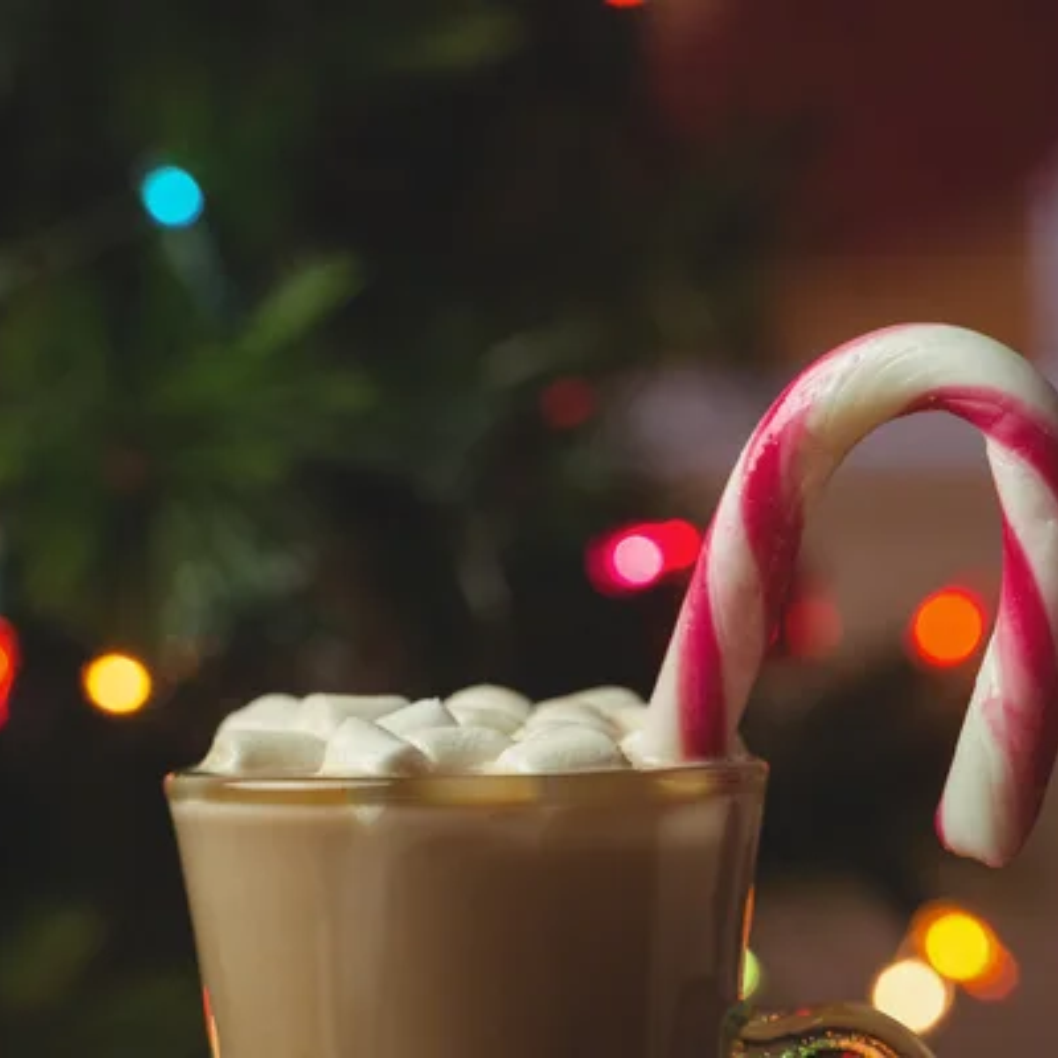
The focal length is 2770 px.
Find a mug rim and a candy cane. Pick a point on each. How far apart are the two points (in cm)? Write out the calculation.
Mug rim: at (472, 786), depth: about 35.5 cm
Candy cane: at (1027, 564), depth: about 35.5 cm
Gap in the image plane: about 7.7 cm
Depth gap = 35.5 - 35.5 = 0.0 cm
Total distance = sqrt(gap in the image plane^2 + depth gap^2) = sqrt(7.7^2 + 0.0^2) = 7.7 cm
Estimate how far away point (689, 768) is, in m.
0.362
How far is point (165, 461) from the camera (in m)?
0.530
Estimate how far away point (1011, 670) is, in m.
0.355
